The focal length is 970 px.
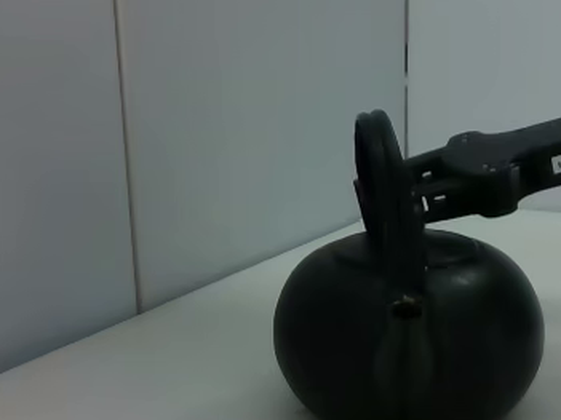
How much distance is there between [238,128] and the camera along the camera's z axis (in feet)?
2.458

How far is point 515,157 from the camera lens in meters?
0.467

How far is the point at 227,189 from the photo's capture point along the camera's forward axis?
746 millimetres

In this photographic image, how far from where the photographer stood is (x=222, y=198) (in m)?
0.744

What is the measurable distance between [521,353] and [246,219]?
35.4 cm

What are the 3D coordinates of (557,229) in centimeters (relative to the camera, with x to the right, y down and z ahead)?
(23.8, 1.7, 84.9)

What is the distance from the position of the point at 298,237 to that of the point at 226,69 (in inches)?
6.89

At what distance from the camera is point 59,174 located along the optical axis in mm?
609

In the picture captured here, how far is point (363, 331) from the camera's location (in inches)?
17.19

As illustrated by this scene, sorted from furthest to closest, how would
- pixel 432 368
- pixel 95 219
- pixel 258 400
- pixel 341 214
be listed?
1. pixel 341 214
2. pixel 95 219
3. pixel 258 400
4. pixel 432 368

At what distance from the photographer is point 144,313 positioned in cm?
68.1

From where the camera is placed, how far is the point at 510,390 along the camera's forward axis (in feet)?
1.480

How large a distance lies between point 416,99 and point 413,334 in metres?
0.557

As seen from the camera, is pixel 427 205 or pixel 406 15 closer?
pixel 427 205

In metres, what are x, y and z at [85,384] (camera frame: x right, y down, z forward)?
(-0.112, 0.101, 0.556)

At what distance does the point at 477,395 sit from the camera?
44.0 cm

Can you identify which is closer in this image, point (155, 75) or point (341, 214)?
point (155, 75)

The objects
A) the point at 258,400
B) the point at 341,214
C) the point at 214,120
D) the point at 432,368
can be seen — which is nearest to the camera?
the point at 432,368

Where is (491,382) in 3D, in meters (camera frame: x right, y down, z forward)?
(0.095, 0.078, 0.442)

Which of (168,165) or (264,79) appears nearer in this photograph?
(168,165)

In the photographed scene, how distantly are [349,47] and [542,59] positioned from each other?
0.569 feet

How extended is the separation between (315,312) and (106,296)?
238 millimetres

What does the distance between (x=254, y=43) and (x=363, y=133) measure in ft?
1.060
